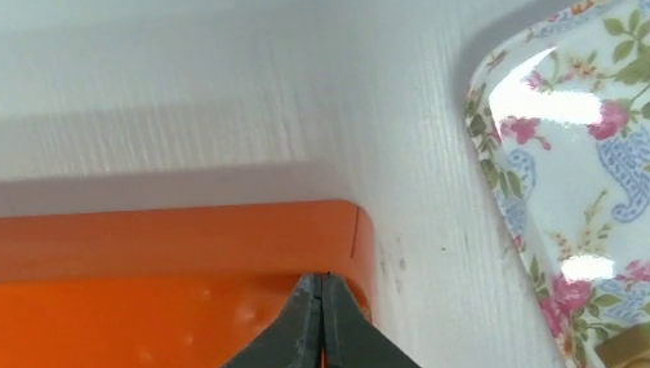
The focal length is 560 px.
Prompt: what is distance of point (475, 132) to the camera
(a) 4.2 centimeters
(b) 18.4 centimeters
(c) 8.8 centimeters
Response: b

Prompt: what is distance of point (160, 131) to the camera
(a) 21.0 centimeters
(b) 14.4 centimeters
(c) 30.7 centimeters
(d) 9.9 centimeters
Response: a

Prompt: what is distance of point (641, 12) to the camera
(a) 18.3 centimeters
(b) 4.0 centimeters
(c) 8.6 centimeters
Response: a

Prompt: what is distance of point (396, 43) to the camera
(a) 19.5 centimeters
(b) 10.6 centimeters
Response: a

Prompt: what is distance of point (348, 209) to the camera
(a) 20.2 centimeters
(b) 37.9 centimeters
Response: a

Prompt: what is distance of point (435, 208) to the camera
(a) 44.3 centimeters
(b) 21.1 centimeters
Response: b

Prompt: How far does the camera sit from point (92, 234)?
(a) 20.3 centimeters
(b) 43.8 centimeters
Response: a

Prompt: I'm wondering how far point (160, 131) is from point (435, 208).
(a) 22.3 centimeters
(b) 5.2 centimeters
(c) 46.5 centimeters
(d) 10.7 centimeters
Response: d

